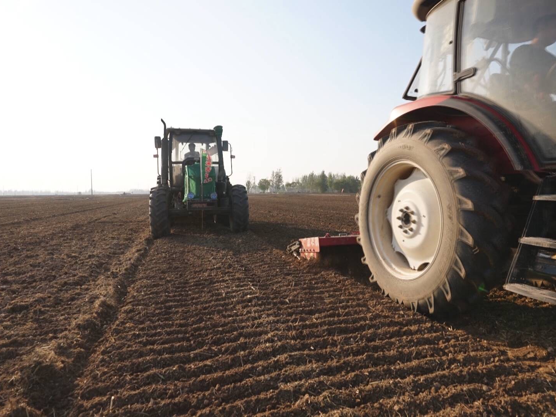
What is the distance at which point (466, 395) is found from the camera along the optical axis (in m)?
1.56

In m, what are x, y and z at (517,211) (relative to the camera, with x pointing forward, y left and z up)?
(2.29, -1.58, -0.02)

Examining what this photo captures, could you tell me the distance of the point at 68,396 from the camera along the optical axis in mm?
1767

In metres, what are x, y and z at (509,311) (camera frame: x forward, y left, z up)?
(2.45, -1.64, -0.73)

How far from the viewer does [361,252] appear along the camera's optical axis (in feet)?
13.0

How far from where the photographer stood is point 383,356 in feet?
6.33

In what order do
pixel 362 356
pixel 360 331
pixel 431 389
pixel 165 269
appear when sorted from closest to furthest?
1. pixel 431 389
2. pixel 362 356
3. pixel 360 331
4. pixel 165 269

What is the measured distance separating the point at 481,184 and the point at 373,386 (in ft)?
4.05

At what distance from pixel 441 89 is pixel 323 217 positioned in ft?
30.9

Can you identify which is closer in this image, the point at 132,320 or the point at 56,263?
the point at 132,320

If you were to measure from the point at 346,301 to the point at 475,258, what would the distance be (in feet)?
3.98

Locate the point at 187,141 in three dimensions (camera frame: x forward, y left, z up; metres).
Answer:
(8.54, 2.07, 1.54)

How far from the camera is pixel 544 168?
1.93 meters

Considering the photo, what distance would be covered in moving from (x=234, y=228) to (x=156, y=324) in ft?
16.6

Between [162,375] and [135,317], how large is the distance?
0.99 m

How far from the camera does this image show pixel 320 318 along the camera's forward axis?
2543 millimetres

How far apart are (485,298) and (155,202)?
5944mm

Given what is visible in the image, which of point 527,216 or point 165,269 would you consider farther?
point 165,269

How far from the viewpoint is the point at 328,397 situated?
159cm

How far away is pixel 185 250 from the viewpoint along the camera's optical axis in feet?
18.8

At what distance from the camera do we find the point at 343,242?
3770 millimetres

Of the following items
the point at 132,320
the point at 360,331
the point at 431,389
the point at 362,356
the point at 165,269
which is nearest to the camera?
the point at 431,389

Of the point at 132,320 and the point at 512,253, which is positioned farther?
the point at 132,320
